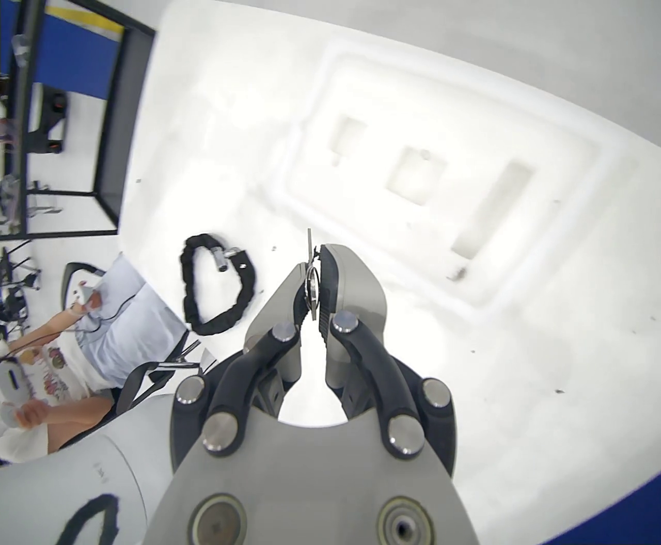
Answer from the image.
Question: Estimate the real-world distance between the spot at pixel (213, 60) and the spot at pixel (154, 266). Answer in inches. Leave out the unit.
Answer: 17.7

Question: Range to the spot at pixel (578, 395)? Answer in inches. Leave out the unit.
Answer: 9.2

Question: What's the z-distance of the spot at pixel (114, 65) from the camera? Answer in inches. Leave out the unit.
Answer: 37.9

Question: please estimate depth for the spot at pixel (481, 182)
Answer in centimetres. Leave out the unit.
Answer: 23.5

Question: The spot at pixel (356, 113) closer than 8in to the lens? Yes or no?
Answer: No

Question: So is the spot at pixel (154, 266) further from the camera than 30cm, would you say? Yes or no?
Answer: Yes

